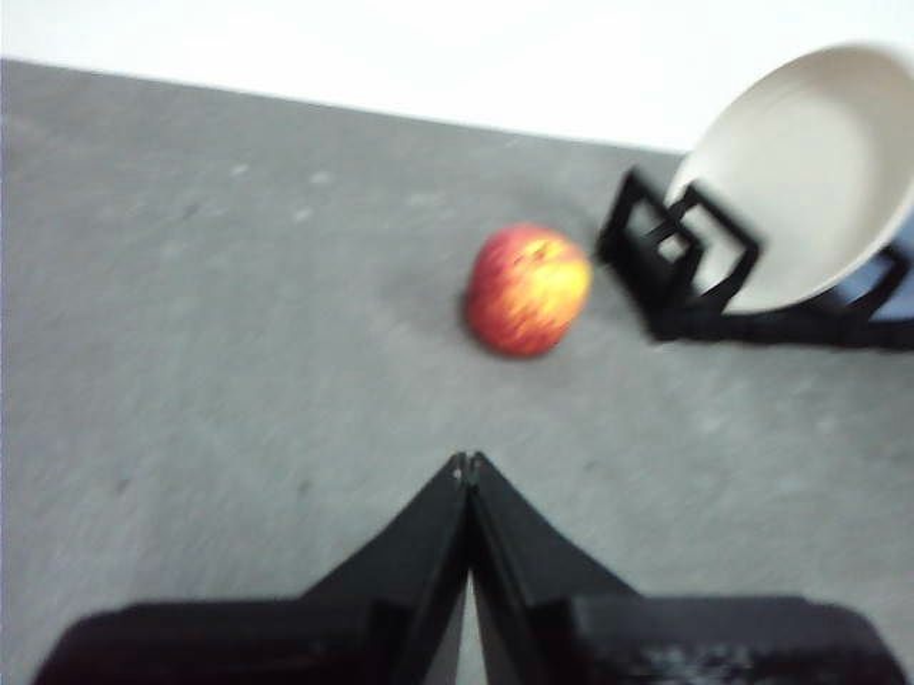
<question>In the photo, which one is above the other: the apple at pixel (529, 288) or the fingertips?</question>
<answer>the apple at pixel (529, 288)</answer>
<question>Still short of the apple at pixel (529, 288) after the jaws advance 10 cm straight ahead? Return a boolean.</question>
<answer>true</answer>
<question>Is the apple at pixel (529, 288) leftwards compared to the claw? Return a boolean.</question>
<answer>false</answer>
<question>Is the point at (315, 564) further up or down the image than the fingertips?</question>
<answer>down</answer>
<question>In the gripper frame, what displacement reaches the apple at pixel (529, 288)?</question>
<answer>3.5 cm right; 2.8 cm down; 23.9 cm forward</answer>
